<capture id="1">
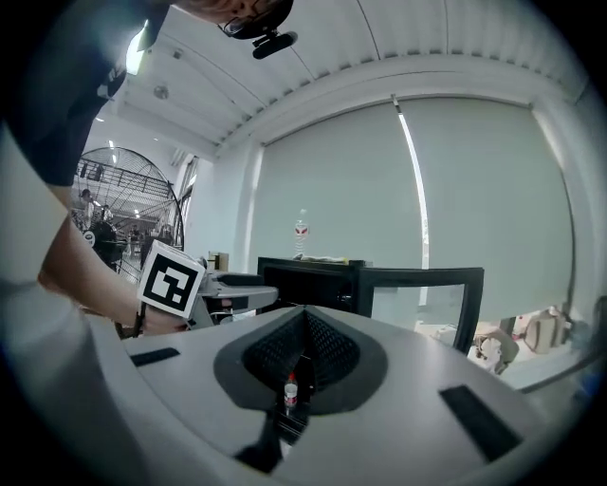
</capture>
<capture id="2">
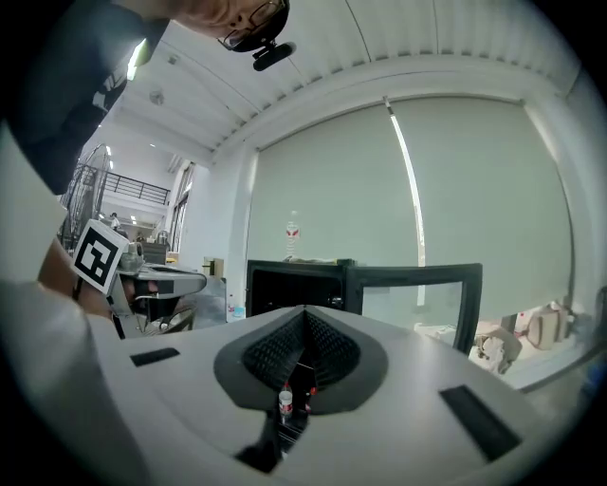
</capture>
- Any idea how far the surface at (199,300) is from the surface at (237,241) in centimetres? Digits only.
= 81
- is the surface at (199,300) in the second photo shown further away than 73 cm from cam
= Yes
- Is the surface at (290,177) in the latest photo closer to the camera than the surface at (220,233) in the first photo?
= Yes
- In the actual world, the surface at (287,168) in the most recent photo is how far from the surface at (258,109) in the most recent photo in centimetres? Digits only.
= 113
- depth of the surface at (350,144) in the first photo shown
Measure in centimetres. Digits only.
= 120
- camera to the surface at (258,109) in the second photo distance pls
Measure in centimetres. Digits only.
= 157
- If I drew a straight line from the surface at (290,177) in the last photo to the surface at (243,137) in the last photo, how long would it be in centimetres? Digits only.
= 128
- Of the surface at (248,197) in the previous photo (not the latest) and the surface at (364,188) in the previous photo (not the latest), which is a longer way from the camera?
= surface at (248,197) in the previous photo (not the latest)
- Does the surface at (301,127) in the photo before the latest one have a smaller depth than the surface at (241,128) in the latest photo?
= Yes
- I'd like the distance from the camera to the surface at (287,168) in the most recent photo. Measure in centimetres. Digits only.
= 157
